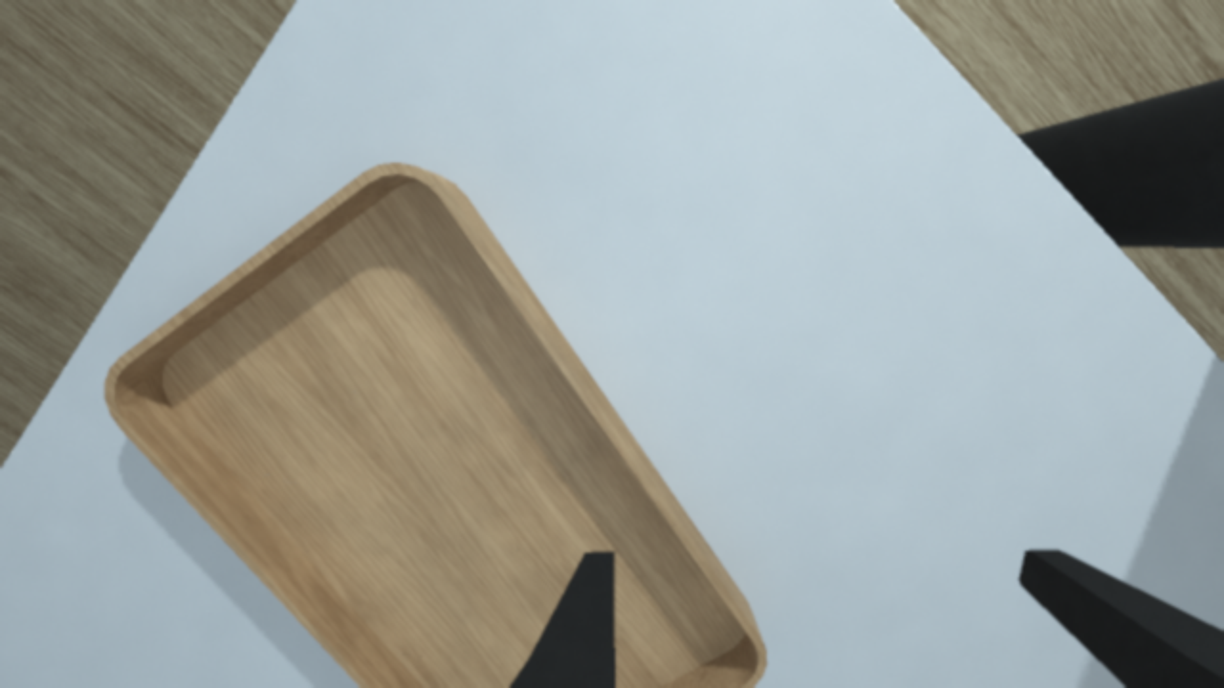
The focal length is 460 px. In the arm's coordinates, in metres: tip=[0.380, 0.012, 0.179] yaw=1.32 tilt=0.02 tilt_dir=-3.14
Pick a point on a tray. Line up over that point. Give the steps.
Tray: at (421, 453)
Where the gripper would land: (696, 371)
Gap right in the picture: about -0.141 m
Gap up in the picture: about -0.043 m
Picture right, in the arm's axes = (cos(yaw), sin(yaw)) = (cos(1.32), sin(1.32)) = (0.248, 0.969)
Picture up, in the arm's axes = (-sin(yaw), cos(yaw)) = (-0.969, 0.248)
Move = gap right * picture right + gap up * picture up = -0.141 * (0.248, 0.969) + (-0.043) * (-0.969, 0.248) = (0.007, -0.147) m
Target = tip + move = (0.380, 0.012) + (0.007, -0.147) = (0.387, -0.135) m
Distance to move = sqrt(0.007^2 + (-0.147)^2) = 0.147 m
Lined up before the move (within 0.02 m)? 0.147 >= 0.02, so no
